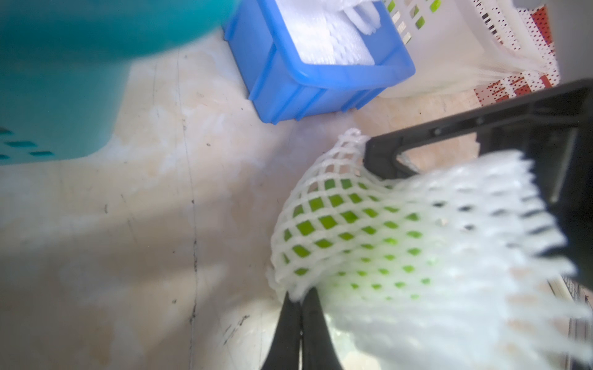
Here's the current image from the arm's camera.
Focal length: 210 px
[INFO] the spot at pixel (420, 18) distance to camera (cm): 16.3
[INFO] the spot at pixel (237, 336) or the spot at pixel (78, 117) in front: spot at pixel (78, 117)
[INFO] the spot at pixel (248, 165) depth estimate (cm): 13.6
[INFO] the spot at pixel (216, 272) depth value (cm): 11.1
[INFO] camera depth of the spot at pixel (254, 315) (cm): 11.5
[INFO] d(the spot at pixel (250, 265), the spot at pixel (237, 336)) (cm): 3.3
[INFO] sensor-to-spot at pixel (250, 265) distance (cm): 12.1
